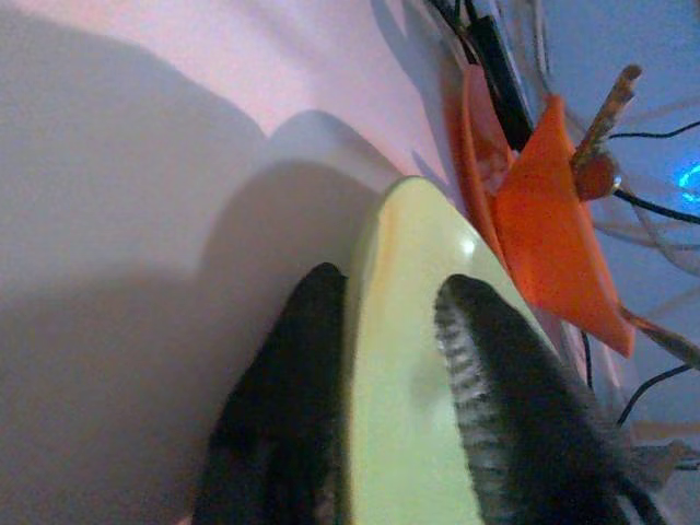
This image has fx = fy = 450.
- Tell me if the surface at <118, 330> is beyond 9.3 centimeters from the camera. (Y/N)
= N.
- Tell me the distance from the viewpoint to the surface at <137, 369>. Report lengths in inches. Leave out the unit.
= 2.8
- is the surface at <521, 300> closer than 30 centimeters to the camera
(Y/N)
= Y.
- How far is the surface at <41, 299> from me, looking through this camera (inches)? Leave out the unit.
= 2.5
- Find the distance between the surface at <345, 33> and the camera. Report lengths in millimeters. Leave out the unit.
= 170
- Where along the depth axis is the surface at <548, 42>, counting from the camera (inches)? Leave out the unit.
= 17.1
